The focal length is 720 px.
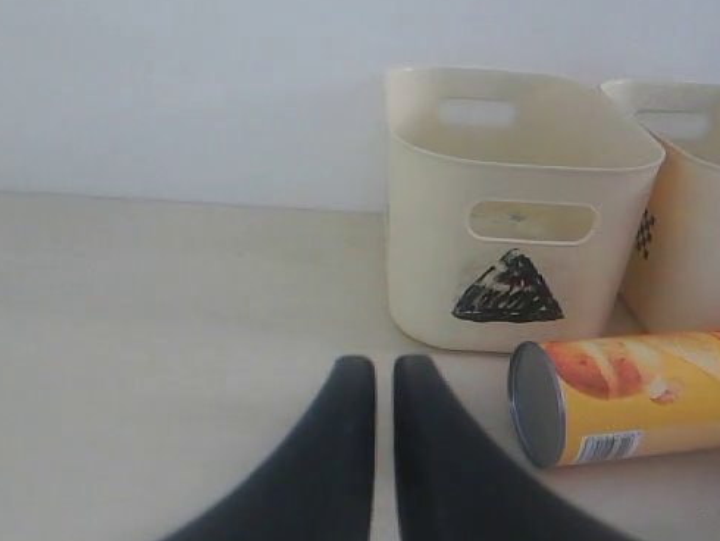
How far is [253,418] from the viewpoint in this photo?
42.7cm

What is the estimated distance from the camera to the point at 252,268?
22.97 inches

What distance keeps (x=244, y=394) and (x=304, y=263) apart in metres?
0.17

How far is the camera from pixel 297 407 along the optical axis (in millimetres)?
436

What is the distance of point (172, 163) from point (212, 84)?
88 millimetres

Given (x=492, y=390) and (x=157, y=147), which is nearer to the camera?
(x=492, y=390)

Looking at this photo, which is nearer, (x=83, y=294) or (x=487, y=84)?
(x=83, y=294)

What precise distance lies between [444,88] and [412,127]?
4.5 cm

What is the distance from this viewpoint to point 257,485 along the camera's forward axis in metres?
0.08

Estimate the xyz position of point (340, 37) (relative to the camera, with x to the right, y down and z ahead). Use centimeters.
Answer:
(-1.7, -20.1, 61.7)

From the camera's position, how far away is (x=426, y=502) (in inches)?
2.90

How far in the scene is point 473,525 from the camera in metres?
0.07

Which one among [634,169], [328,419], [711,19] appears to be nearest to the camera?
[328,419]

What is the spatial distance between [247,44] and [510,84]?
23.2 centimetres

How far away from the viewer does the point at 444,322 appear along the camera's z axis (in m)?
0.48

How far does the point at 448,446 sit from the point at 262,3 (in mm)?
579

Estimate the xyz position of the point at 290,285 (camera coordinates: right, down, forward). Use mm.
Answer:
(-54, 12, 562)

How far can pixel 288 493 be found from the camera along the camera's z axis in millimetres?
76

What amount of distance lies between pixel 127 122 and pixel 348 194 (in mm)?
211

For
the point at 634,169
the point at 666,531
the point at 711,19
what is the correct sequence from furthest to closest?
the point at 711,19, the point at 634,169, the point at 666,531

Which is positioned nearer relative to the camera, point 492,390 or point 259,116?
point 492,390

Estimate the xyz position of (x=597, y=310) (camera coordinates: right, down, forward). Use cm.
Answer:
(16.0, 2.7, 48.3)

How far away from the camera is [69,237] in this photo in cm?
60.8
